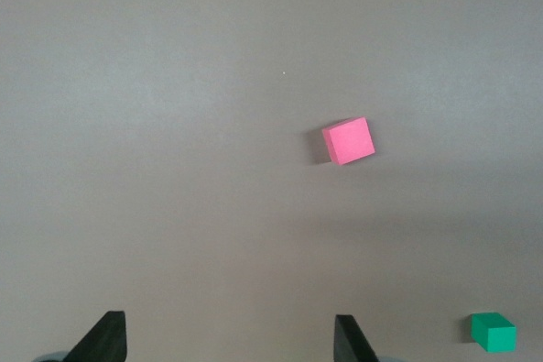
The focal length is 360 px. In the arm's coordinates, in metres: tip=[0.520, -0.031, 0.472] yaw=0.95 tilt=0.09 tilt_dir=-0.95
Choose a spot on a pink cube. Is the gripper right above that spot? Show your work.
Pink cube: at (348, 140)
Going straight down, the gripper lands at: (254, 190)
Error right in the picture ≈ 0.150 m
Error up in the picture ≈ 0.084 m
Picture right, in the arm's axes = (cos(yaw), sin(yaw)) = (cos(0.95), sin(0.95)) = (0.582, 0.813)
Picture up, in the arm's axes = (-sin(yaw), cos(yaw)) = (-0.813, 0.582)
Move = error right × picture right + error up × picture up = 0.150 × (0.582, 0.813) + 0.084 × (-0.813, 0.582) = (0.019, 0.171) m
New position = tip + move = (0.520, -0.031) + (0.019, 0.171) = (0.539, 0.140) m
Distance to move = √(0.019² + 0.171²) = 0.172 m
Lined up (within 0.02 m)? 0.172 ≥ 0.02, so no
